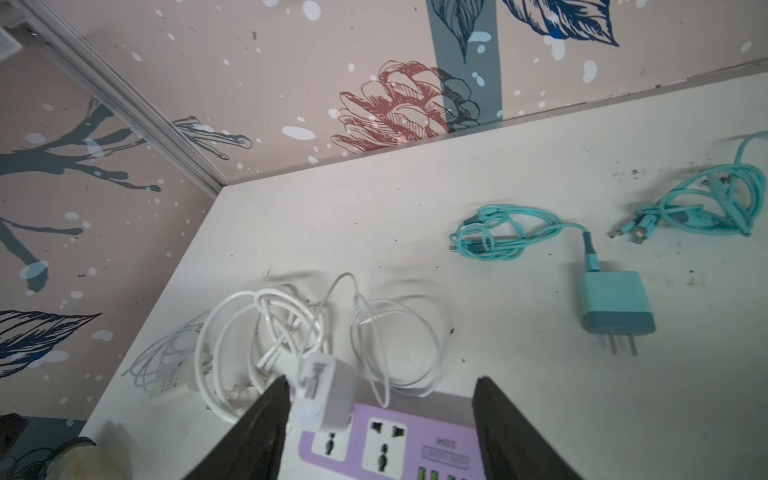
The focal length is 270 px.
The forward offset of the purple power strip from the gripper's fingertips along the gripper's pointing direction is 5.6 centimetres.
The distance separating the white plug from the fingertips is 13.2 centimetres.
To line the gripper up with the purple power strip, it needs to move 4.5 centimetres to the right.
